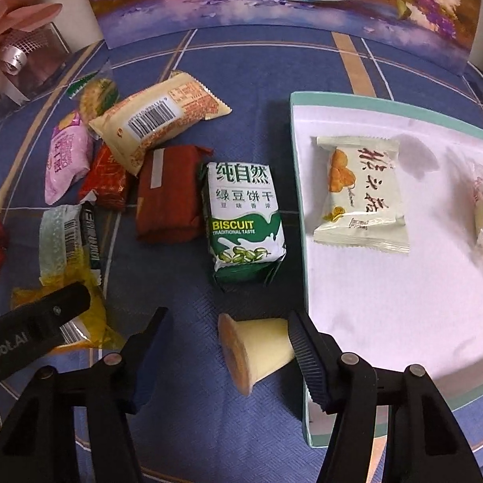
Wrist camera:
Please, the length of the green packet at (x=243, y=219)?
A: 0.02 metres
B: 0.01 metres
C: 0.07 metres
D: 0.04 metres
C
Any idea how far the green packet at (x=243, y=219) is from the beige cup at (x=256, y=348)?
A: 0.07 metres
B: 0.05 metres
A
